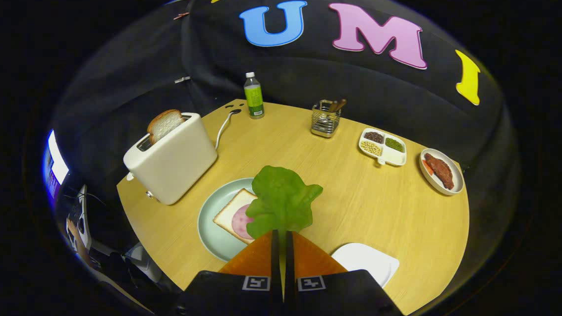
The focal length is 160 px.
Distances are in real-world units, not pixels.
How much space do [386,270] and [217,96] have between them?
4.018ft

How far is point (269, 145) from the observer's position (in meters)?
0.488

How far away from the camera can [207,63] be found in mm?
784

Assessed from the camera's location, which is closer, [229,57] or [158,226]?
[158,226]

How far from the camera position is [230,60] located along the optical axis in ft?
2.310

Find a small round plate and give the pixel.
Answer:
[441,171]

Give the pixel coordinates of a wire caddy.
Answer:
[325, 120]

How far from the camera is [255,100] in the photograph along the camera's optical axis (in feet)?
1.892

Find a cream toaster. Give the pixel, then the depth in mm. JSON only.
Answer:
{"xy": [174, 159], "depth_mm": 310}

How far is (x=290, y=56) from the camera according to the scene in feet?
1.819

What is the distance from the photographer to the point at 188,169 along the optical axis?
0.356m

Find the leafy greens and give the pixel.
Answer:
(283,201)

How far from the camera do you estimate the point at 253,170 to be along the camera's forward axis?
0.411 m

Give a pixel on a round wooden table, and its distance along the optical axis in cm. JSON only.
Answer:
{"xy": [360, 203], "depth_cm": 30.5}

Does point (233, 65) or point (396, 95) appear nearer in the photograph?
point (396, 95)

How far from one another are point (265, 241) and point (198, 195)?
315 mm

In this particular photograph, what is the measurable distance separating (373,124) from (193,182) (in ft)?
2.203

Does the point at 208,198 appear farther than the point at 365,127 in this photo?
No

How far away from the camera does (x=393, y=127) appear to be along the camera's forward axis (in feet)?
1.711

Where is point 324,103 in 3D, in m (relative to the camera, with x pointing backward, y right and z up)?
(-0.498, 0.143, 0.208)

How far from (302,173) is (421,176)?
34.5cm

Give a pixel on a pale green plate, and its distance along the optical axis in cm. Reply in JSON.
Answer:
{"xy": [211, 223], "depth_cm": 28.3}

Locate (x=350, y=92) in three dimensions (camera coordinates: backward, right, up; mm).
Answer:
(-539, 261, 295)
